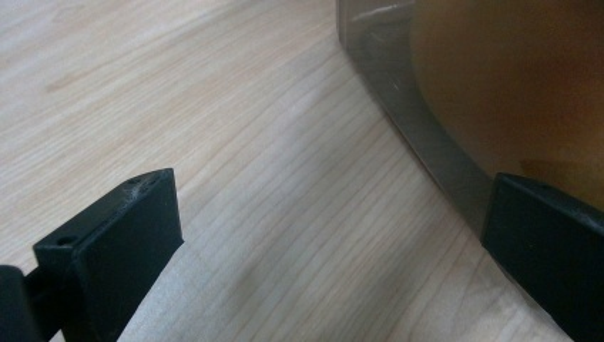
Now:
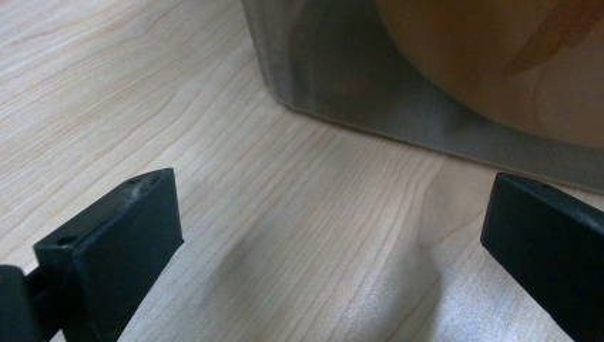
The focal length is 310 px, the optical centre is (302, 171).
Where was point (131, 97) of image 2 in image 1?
[318, 36]
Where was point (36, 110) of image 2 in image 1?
[245, 42]
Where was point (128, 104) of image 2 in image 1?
[317, 41]
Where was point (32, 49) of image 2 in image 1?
out of view
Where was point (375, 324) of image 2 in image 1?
hidden
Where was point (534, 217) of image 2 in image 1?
on the gripper
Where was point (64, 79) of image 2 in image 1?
[260, 21]
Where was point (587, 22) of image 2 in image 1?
out of view
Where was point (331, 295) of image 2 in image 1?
hidden
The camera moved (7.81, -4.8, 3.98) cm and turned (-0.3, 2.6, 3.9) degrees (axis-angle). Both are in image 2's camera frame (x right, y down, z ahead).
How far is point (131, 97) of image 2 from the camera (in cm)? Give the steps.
In image 1: (318, 36)
Lens distortion: small
Corrected for the turn = (318, 36) rotated by (0.3, -2.6, -3.9) degrees = (295, 34)
Parallax in x = 295 - 131 = 164 px
Pixels from centre = 295 - 302 = -7 px
Depth = (focal length * move right - pixels from centre * move ahead) / parallax = (310 * 7.81 - (-7) * 3.98) / 164 = (2421.1 - (-27.86)) / 164 = 2448.96 / 164 = 14.9 cm
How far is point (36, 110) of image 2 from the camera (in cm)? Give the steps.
In image 1: (245, 42)
Lens distortion: small
Corrected for the turn = (245, 42) rotated by (0.3, -2.6, -3.9) degrees = (221, 43)
Parallax in x = 221 - 36 = 185 px
Pixels from centre = 221 - 302 = -81 px
Depth = (focal length * move right - pixels from centre * move ahead) / parallax = (310 * 7.81 - (-81) * 3.98) / 185 = (2421.1 - (-322.38)) / 185 = 2743.48 / 185 = 14.8 cm
